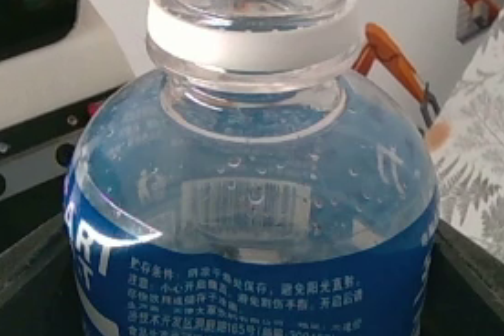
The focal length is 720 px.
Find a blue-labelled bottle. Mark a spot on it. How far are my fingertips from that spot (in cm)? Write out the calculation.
Where the fingertips would meet: at (254, 228), depth ≈ 14.9 cm
Blue-labelled bottle: at (252, 210), depth ≈ 10.6 cm
Forward = object depth − fingertip depth = 10.6 − 14.9 = -4.3 cm
Right of the fingertips ≈ 0.0 cm
Down from the fingertips ≈ -0.8 cm
Total distance = √(forward² + right² + down²) = √((-4.3)² + 0.0² + (-0.8)²) = 4.4 cm
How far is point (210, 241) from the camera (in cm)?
10.4
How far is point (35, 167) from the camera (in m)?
0.184
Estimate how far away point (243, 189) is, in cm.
10.8
